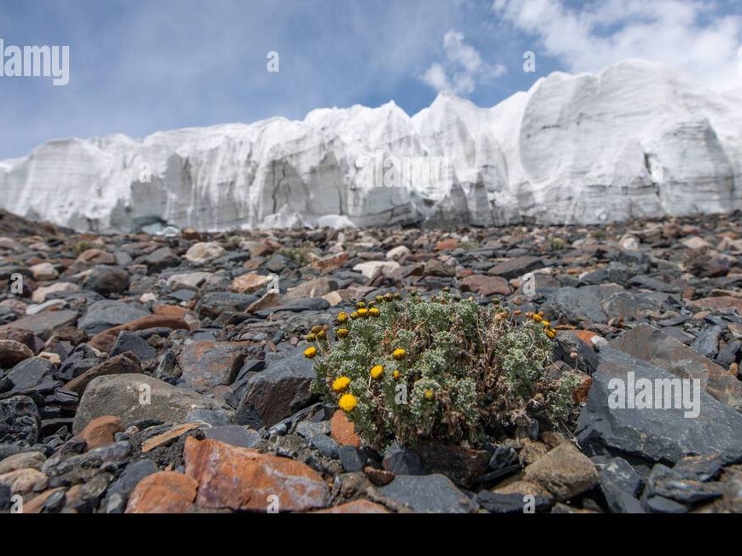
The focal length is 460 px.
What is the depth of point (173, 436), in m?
2.441
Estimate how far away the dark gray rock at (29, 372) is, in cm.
335.2
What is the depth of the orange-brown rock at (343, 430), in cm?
241.8
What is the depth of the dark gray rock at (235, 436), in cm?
250.0
